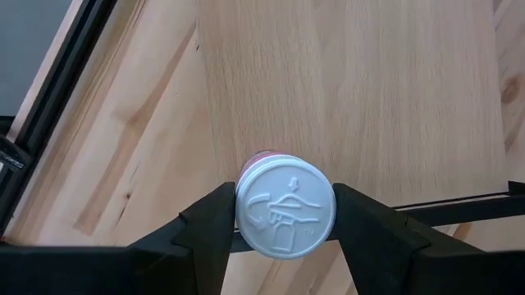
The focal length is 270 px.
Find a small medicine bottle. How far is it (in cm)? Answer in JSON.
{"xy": [285, 211], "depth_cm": 9.3}
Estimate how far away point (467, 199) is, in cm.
18.4
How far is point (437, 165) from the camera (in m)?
0.189
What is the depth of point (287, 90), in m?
0.181
